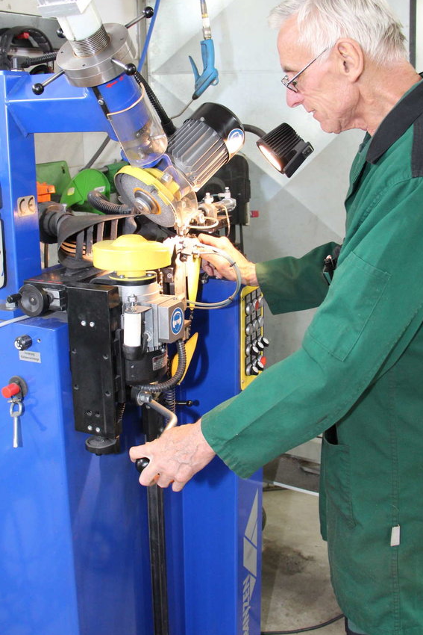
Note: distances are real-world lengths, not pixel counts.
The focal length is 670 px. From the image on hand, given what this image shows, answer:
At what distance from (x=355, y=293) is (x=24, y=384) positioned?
65 centimetres

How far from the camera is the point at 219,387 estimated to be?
1.70 m

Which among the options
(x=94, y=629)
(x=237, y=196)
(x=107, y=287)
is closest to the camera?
(x=107, y=287)

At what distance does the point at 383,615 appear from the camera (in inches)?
52.5

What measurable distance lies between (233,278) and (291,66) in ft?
1.74

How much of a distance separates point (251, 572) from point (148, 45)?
189cm

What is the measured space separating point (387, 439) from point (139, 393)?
0.48 metres

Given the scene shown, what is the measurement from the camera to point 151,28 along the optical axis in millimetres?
2450

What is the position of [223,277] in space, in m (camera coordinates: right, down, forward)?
(0.03, -0.10, 1.63)

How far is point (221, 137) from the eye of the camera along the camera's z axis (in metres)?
1.37

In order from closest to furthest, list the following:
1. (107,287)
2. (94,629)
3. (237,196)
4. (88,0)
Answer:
1. (88,0)
2. (107,287)
3. (94,629)
4. (237,196)

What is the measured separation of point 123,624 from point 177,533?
0.29m

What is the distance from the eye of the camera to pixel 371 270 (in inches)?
41.1

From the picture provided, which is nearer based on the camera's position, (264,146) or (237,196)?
(264,146)

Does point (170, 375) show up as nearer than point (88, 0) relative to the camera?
No

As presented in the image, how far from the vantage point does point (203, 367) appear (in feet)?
5.59

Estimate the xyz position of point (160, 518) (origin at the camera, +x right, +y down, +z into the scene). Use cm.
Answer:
(-12, 46, 157)

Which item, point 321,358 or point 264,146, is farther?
point 264,146

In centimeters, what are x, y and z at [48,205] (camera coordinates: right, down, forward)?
(-39, -27, 158)

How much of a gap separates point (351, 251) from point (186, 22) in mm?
1693

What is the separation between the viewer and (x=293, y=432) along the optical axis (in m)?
1.12

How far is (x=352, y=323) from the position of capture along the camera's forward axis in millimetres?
1052

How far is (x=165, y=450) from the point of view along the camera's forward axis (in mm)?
1202
